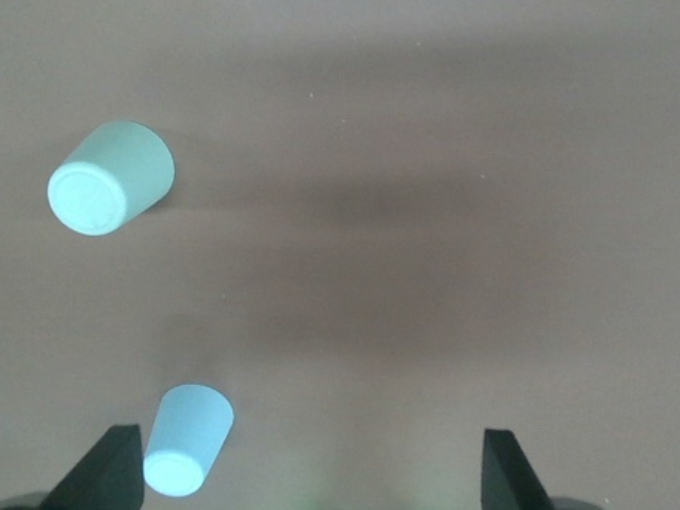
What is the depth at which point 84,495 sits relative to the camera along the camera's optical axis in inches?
4.71

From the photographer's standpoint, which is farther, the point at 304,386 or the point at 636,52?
the point at 304,386

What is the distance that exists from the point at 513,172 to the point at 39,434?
0.56m

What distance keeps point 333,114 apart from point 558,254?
23.1 centimetres

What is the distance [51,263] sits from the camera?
1.746 feet

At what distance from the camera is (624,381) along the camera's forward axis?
0.56 meters

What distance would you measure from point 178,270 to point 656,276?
0.43 meters

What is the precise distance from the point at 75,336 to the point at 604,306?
1.647 feet

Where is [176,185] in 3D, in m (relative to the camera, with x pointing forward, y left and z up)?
(0.491, 0.138, 0.059)

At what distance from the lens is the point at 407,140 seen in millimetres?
462

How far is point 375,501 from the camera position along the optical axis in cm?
65.4

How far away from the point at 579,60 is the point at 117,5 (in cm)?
35.1

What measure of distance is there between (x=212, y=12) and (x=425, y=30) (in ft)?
0.52

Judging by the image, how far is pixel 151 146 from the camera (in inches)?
17.97

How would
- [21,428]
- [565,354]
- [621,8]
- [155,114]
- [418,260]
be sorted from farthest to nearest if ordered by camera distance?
[21,428]
[565,354]
[418,260]
[155,114]
[621,8]

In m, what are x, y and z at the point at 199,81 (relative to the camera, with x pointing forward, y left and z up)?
(0.449, 0.110, 0.136)

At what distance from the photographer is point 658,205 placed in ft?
1.56

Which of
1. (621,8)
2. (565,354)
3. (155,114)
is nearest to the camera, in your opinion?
(621,8)

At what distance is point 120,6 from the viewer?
42.6cm

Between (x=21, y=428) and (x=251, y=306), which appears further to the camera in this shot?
(x=21, y=428)

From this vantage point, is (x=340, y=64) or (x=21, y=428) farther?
(x=21, y=428)

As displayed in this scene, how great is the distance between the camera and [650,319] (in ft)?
1.73

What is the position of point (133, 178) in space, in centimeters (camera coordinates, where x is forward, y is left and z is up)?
(42.3, 15.1, 5.6)
